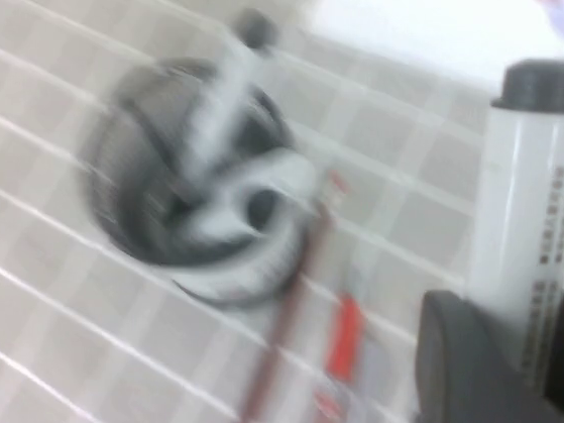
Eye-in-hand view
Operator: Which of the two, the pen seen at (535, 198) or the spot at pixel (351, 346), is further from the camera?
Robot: The spot at pixel (351, 346)
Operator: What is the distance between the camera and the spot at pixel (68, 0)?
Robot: 45cm
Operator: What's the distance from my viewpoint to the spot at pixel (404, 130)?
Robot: 37cm
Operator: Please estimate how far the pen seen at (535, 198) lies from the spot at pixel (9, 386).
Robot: 33cm
